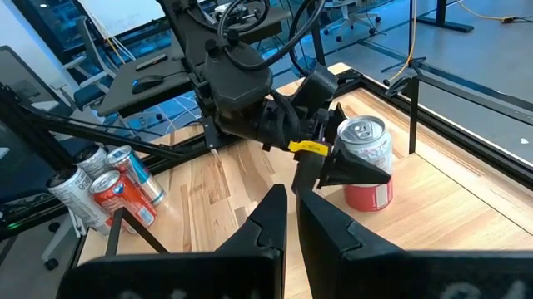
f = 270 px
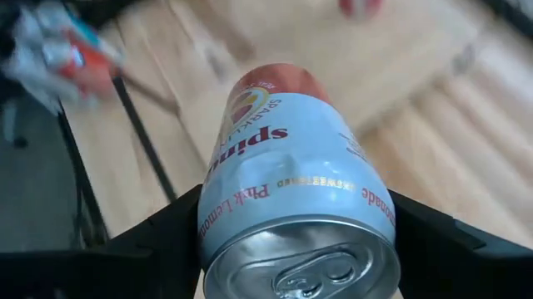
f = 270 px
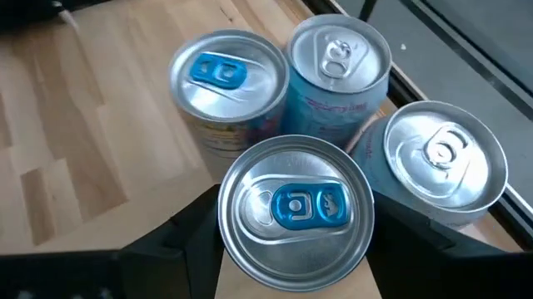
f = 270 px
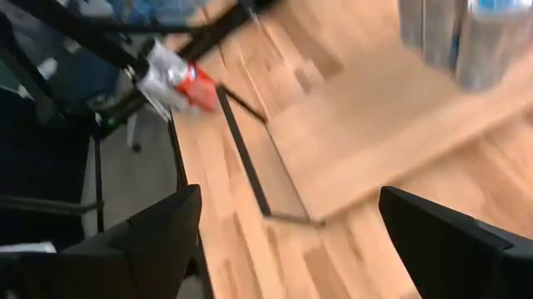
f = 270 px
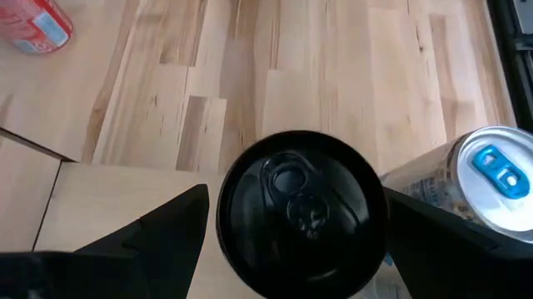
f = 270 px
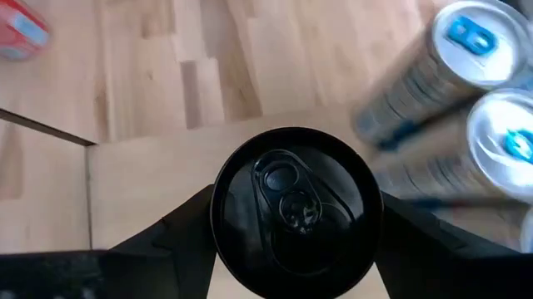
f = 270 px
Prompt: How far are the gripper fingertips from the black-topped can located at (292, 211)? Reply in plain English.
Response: Distance is 2.2 centimeters.

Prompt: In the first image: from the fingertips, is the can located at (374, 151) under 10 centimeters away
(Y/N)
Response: N

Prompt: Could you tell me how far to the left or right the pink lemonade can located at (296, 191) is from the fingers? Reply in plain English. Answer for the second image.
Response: Maybe 0.4 centimeters to the left.

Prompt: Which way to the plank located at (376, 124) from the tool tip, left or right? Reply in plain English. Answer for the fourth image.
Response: Right!

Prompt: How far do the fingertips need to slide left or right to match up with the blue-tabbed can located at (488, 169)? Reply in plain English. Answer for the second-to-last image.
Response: Approximately 8.5 centimeters to the right.

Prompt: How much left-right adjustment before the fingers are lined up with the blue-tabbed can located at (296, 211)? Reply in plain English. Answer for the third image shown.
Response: It's 0.2 centimeters to the left.

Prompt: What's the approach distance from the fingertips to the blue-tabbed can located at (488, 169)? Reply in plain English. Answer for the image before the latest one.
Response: Roughly 1.2 centimeters.

